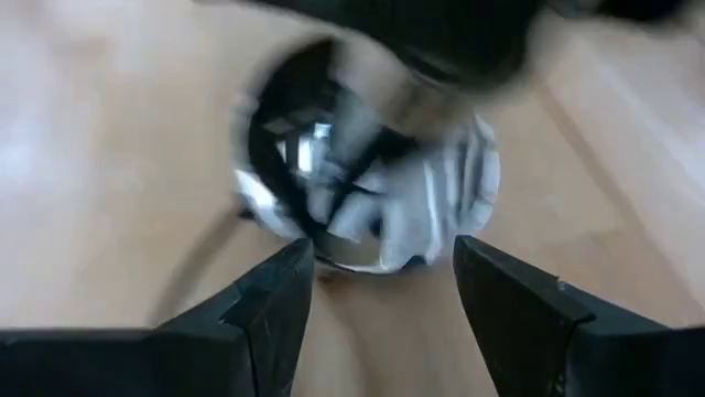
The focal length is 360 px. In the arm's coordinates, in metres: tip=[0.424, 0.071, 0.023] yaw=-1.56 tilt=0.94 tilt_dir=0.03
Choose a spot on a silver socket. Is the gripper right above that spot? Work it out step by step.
Silver socket: pixel (369, 189)
Where the gripper would land: (382, 291)
Gap right in the image ≈ -0.005 m
Gap up in the image ≈ 0.026 m
Image right, in the arm's axes = (cos(yaw), sin(yaw)) = (cos(-1.56), sin(-1.56)) = (0.011, -1.000)
Image up, in the arm's axes = (-sin(yaw), cos(yaw)) = (1.000, 0.011)
Move = gap right × image right + gap up × image up = -0.005 × (0.011, -1.000) + 0.026 × (1.000, 0.011) = (0.026, 0.005) m
Target = tip + move = (0.424, 0.071) + (0.026, 0.005) = (0.450, 0.076) m
Distance to move = √(0.026² + 0.005²) = 0.026 m
Lined up (within 0.02 m)? 0.026 ≥ 0.02, so no
